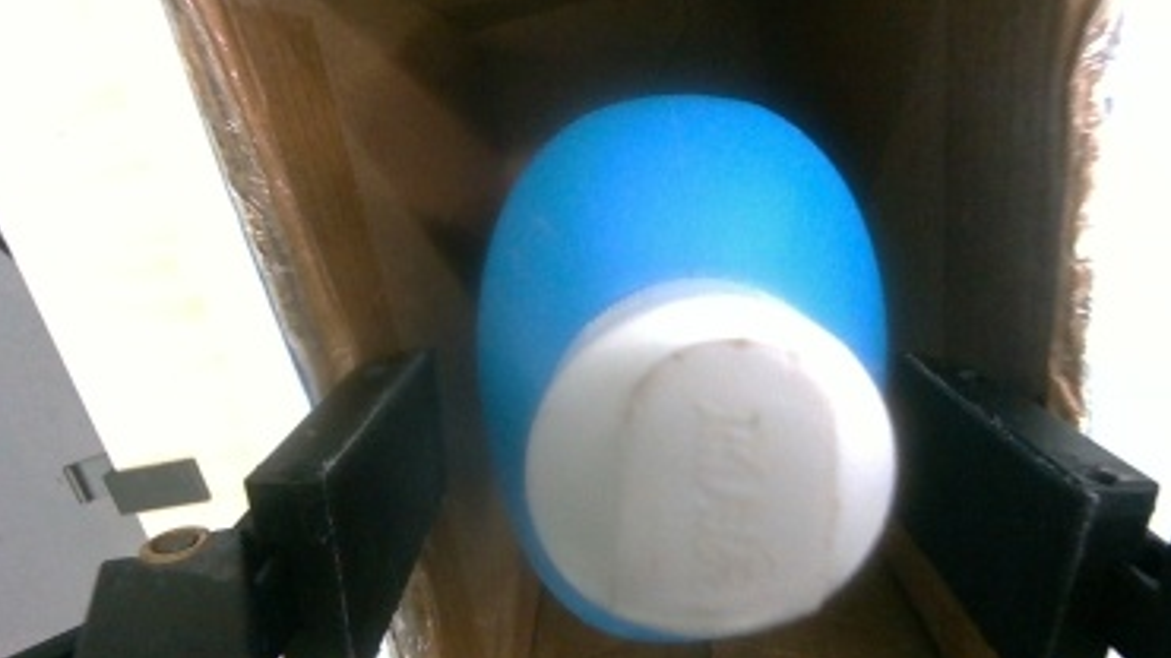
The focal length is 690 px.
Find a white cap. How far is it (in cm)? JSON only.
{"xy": [710, 460], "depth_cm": 5.1}
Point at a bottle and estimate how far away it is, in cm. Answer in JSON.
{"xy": [694, 552], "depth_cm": 5.4}
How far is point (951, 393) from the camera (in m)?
0.080
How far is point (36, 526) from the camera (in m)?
1.057
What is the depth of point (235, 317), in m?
0.266
